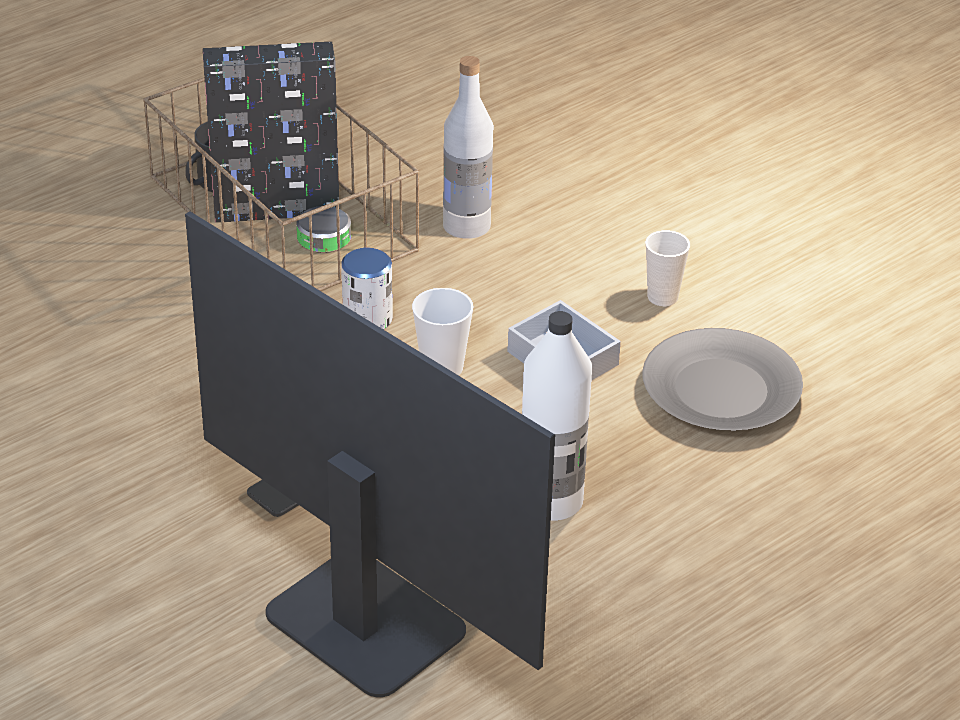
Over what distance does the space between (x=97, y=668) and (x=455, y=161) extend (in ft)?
3.375

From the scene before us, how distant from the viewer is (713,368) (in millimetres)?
3118

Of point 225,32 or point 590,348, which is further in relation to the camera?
point 225,32

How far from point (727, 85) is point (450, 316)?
89.2cm

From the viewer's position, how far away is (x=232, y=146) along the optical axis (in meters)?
3.297

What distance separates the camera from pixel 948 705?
8.618 feet

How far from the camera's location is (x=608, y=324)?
320.0cm

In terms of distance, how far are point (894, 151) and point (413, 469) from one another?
1.436 m

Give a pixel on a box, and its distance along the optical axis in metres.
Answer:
(272, 127), 3.285 metres

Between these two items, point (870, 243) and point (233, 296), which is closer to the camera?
point (233, 296)

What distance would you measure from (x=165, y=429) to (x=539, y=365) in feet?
1.940

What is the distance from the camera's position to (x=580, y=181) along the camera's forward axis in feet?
11.455

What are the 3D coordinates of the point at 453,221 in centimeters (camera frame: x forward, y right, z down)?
(335.0, -4.2, -21.7)

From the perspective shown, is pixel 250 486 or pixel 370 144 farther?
pixel 370 144

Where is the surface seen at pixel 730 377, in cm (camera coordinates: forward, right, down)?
(310.3, 36.4, 2.5)

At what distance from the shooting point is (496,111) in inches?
143.70

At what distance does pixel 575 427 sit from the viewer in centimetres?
277.4

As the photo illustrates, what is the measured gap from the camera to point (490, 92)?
369.6 centimetres
